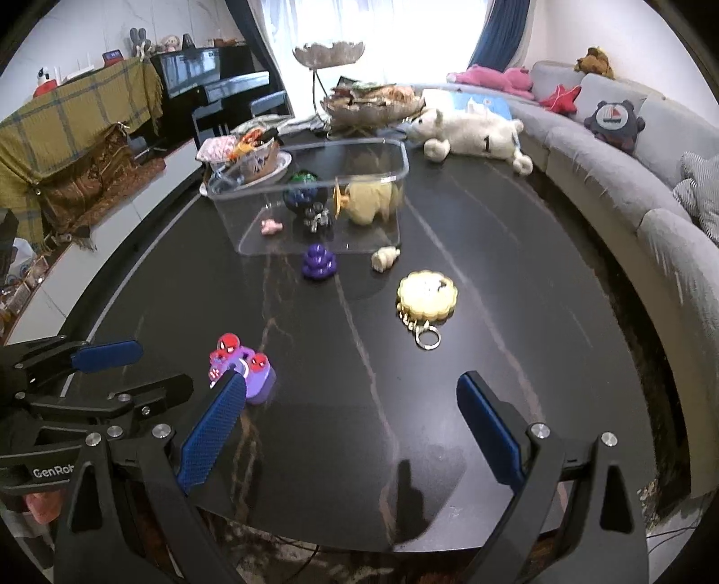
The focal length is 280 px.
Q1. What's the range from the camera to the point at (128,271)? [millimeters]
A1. 1105

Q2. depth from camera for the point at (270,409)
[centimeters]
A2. 20.4

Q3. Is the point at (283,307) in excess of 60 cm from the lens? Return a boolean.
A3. false

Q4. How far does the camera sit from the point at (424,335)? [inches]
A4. 9.4

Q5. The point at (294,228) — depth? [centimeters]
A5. 30.9

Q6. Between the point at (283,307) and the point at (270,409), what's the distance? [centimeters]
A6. 10.9

